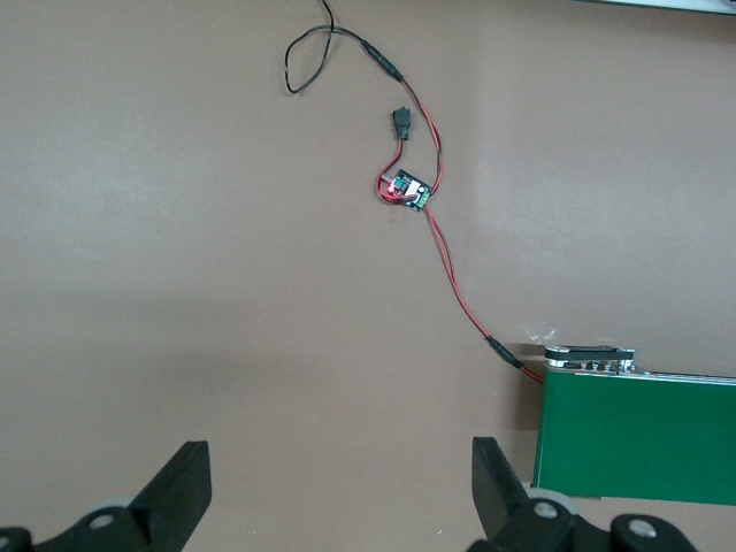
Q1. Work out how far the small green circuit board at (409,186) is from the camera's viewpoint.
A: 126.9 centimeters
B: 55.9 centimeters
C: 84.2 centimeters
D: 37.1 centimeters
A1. B

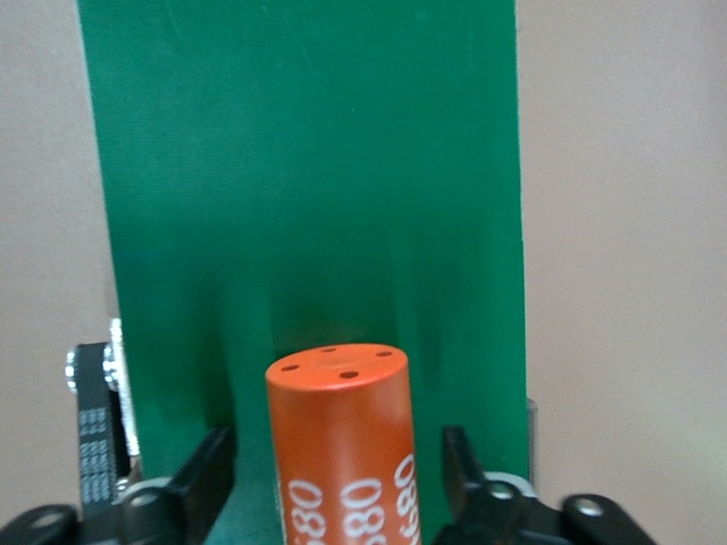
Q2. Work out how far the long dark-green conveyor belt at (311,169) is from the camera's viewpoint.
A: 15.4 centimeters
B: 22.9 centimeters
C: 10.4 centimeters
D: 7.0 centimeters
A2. A

